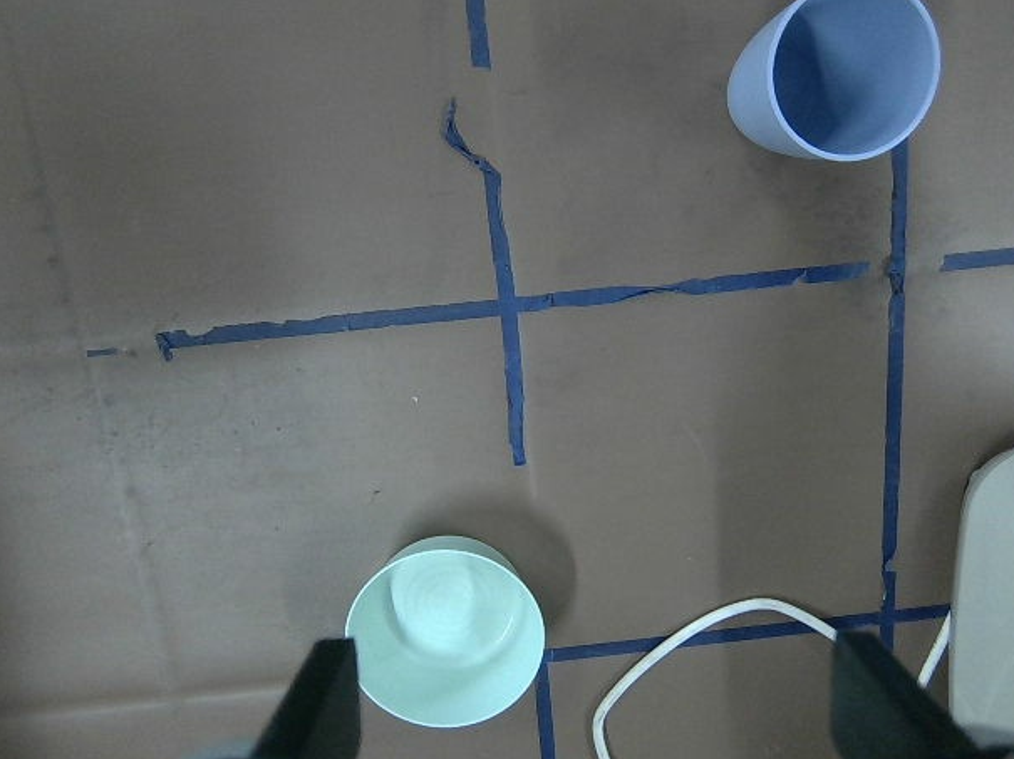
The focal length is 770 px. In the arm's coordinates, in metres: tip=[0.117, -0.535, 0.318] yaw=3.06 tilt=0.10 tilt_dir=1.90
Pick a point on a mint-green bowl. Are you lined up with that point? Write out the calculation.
Mint-green bowl: at (446, 630)
Spot straight below the gripper: (533, 373)
Gap right in the image ~ -0.059 m
Gap up in the image ~ -0.171 m
Image right, in the arm's axes = (cos(yaw), sin(yaw)) = (cos(3.06), sin(3.06)) = (-0.997, 0.082)
Image up, in the arm's axes = (-sin(yaw), cos(yaw)) = (-0.082, -0.997)
Move = gap right * image right + gap up * image up = -0.059 * (-0.997, 0.082) + (-0.171) * (-0.082, -0.997) = (0.073, 0.166) m
Target = tip + move = (0.117, -0.535) + (0.073, 0.166) = (0.190, -0.369) m
Length of the move = sqrt(0.073**2 + 0.166**2) = 0.181 m
Lined up (within 0.02 m)? 0.181 >= 0.02, so no
